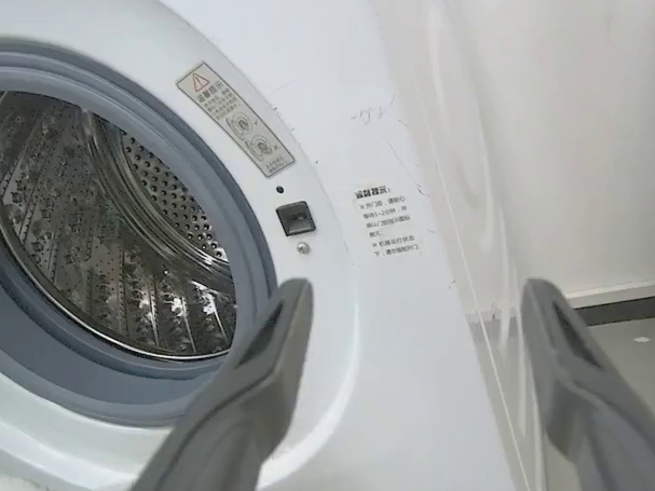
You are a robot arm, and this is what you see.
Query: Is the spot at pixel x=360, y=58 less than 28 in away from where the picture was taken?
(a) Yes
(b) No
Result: (a) Yes
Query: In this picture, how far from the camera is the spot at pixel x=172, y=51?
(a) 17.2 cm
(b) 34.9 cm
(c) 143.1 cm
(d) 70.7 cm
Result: (b) 34.9 cm
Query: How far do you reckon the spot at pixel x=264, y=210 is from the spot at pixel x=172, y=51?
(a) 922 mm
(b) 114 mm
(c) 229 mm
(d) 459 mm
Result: (b) 114 mm
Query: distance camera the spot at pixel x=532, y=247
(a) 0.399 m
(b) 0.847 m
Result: (b) 0.847 m
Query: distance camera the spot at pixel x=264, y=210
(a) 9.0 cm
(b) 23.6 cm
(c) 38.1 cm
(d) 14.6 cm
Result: (c) 38.1 cm
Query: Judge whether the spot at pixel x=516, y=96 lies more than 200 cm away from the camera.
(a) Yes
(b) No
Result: (b) No
